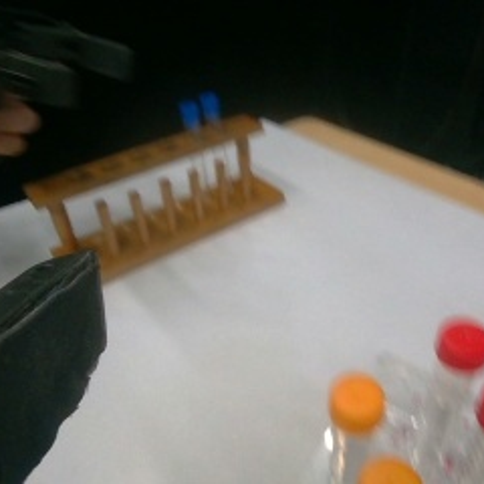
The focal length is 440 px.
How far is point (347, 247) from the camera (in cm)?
43.4
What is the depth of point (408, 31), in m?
1.433
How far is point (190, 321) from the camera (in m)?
0.359
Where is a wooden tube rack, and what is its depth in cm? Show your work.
Pixel: (134, 240)
Endpoints: (57, 235), (250, 168)
Size in pixels = √((250 − 57)² + (235 − 168)²) = 204 px
Actual size ≈ 20.0 cm
Distance from the camera = focal length × actual size ÷ size in pixels = 440 × 20.0 ÷ 204 = 43.1 cm
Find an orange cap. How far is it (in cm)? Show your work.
Pixel: (355, 398)
Endpoints: (356, 374), (356, 432)
Size in pixels = 432 − 374 = 58 px
Actual size ≈ 2.1 cm
Distance from the camera = focal length × actual size ÷ size in pixels = 440 × 2.1 ÷ 58 = 15.9 cm
